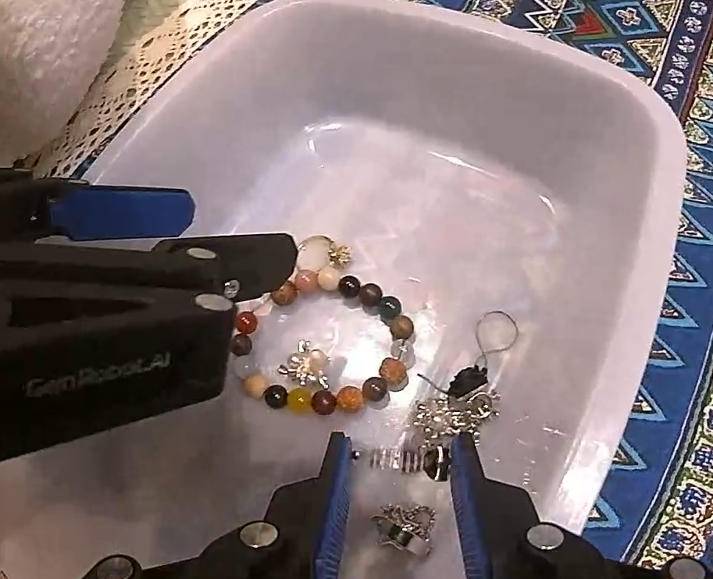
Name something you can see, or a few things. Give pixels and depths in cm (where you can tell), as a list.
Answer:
- multicoloured bead bracelet (336, 340)
- white plastic tub (632, 114): 16.3 cm
- black bead (461, 388): 18.2 cm

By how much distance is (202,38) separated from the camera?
0.816 feet

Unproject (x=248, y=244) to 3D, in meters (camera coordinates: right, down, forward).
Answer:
(-0.031, -0.013, 0.135)

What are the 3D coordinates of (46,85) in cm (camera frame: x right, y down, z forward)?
(-12.4, -8.3, 15.0)

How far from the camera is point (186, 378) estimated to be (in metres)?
0.082

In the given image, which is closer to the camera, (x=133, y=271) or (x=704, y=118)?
(x=133, y=271)

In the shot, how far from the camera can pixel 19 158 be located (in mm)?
171

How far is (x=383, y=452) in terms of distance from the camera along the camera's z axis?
7.22 inches

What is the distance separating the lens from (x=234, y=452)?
191mm

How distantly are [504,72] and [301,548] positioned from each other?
7.97 inches

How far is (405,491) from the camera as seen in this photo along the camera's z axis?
0.175 m

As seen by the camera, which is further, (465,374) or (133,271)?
(465,374)

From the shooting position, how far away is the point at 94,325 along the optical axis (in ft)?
0.219

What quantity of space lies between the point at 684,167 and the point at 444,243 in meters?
0.114

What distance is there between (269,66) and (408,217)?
0.106 metres

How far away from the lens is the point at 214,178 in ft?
0.750

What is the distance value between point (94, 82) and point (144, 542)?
0.246m

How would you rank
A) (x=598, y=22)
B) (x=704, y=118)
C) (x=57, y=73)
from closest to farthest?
(x=57, y=73) < (x=704, y=118) < (x=598, y=22)
